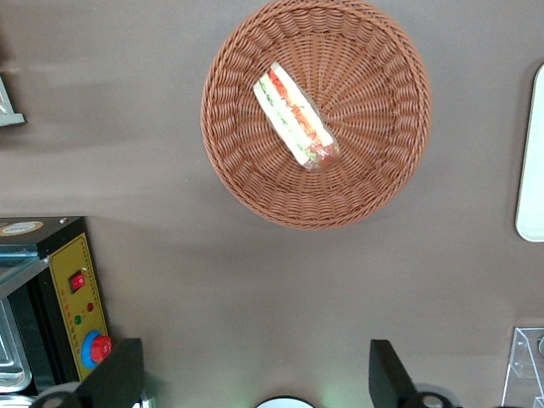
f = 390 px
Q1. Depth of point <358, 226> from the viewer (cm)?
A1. ~58.8 cm

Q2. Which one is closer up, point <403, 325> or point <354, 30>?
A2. Point <354, 30>

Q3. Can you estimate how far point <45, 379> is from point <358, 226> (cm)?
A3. ~51.3 cm

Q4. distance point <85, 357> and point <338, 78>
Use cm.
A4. ~56.8 cm

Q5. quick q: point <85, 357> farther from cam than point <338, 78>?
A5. Yes

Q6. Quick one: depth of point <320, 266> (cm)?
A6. ~61.4 cm

